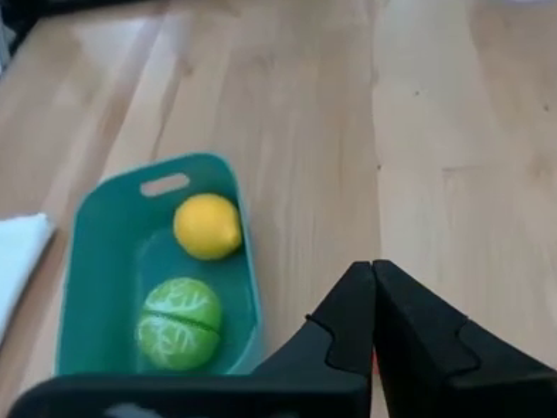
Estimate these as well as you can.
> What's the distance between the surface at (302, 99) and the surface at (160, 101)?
approximately 14.1 cm
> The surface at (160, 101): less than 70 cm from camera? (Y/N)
Y
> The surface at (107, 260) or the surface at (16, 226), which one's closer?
the surface at (107, 260)
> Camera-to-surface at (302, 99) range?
approximately 40.1 cm
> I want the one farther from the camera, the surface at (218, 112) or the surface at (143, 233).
the surface at (218, 112)
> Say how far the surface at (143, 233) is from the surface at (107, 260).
approximately 3.5 cm
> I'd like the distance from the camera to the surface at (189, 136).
approximately 40.9 cm
